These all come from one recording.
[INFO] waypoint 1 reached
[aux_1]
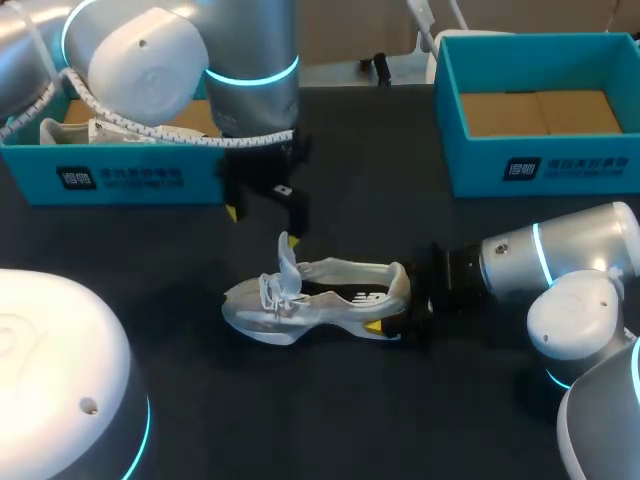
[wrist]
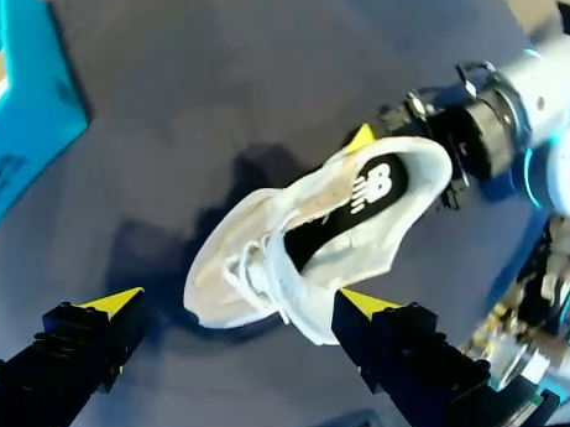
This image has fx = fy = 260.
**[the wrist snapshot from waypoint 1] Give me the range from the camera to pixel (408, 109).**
23.4 cm.

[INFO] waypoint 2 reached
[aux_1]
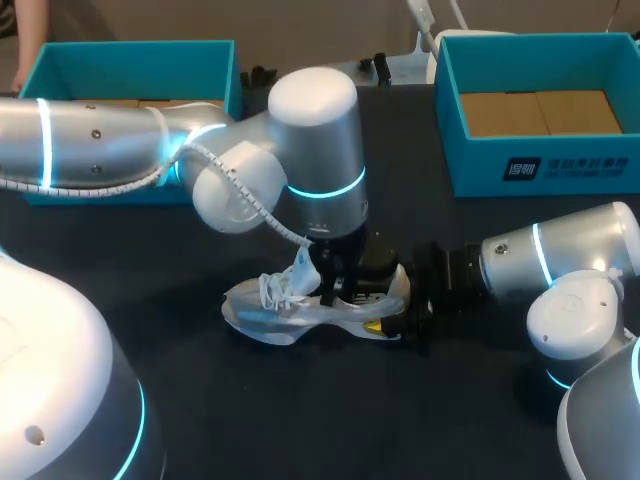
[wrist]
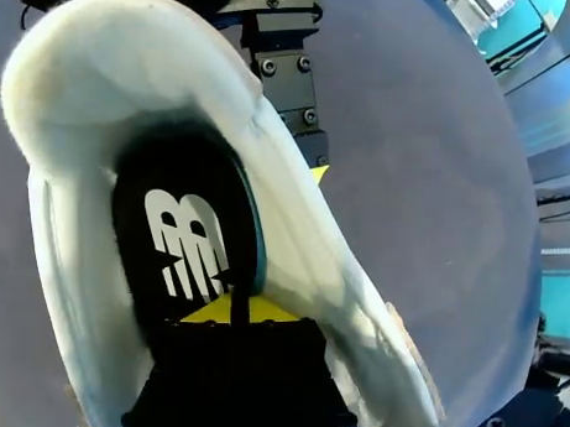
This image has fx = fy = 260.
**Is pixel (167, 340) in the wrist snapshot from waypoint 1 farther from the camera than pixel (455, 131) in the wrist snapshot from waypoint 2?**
Yes.

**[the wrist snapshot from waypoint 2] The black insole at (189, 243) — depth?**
10.3 cm.

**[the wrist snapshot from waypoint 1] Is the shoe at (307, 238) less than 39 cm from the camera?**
Yes.

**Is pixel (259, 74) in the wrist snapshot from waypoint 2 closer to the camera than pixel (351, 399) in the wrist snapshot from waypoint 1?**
Yes.

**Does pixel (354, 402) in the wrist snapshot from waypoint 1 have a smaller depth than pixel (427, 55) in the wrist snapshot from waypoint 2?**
No.

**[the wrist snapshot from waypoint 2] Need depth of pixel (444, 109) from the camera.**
19.1 cm.

